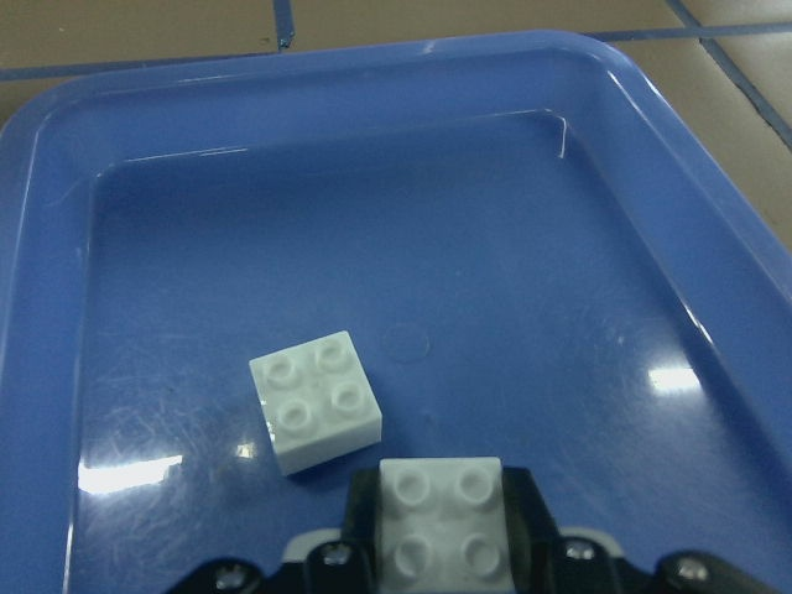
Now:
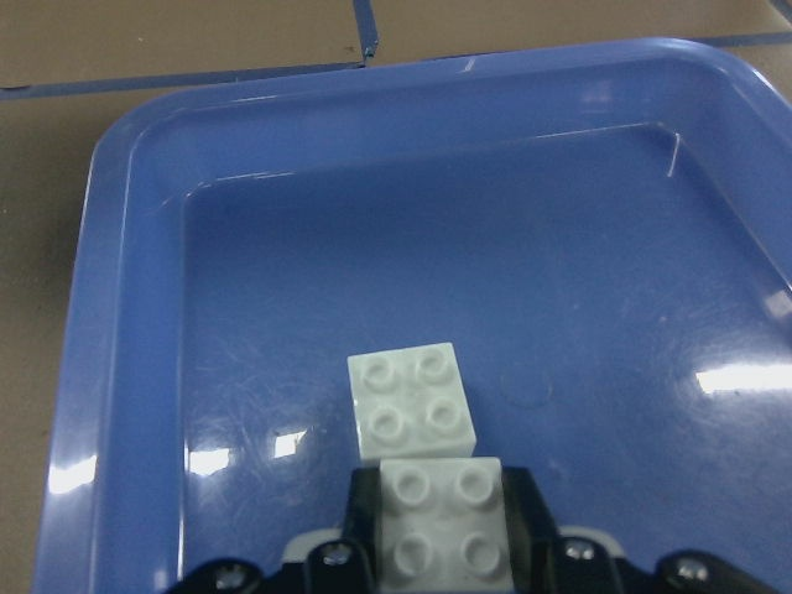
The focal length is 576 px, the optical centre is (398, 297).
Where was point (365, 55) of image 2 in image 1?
[280, 45]
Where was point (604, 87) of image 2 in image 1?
[499, 77]
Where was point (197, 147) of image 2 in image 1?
[106, 131]
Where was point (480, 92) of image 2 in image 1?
[382, 80]
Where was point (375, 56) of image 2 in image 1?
[290, 47]
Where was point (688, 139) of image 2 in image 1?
[574, 124]
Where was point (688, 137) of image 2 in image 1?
[574, 123]
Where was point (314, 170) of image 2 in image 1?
[225, 153]
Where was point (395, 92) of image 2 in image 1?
[299, 78]
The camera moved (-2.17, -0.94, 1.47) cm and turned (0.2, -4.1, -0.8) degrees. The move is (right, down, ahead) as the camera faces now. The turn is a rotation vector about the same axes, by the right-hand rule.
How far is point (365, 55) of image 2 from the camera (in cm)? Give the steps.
In image 1: (280, 45)
Lens distortion: small
Corrected for the turn = (280, 45) rotated by (-0.2, 4.1, 0.8) degrees = (326, 49)
Disparity in x = 326 - 365 = -39 px
Pixels from centre = 326 - 398 = -72 px
Depth = (focal length * move right - pixels from centre * move ahead) / disparity = (576 * (-2.17) - (-72) * 1.47) / (-39) = (-1249.92 - (-105.84)) / (-39) = -1144.08 / (-39) = 29.3 cm
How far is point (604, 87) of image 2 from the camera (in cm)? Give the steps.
In image 1: (499, 77)
Lens distortion: small
Corrected for the turn = (499, 77) rotated by (-0.2, 4.1, 0.8) degrees = (545, 78)
Disparity in x = 545 - 604 = -59 px
Pixels from centre = 545 - 398 = 147 px
Depth = (focal length * move right - pixels from centre * move ahead) / disparity = (576 * (-2.17) - 147 * 1.47) / (-59) = (-1249.92 - 216.09) / (-59) = -1466.01 / (-59) = 24.8 cm
